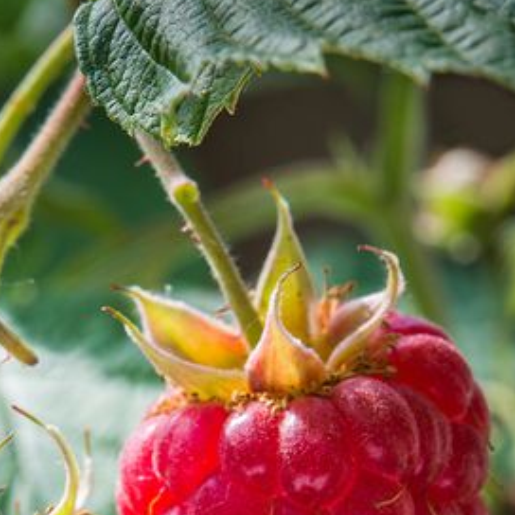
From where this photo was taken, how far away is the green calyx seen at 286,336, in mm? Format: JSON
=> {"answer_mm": 134}
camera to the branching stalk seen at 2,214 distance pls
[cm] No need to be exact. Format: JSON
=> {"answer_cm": 14}
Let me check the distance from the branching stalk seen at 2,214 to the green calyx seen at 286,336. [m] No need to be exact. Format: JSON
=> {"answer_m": 0.02}
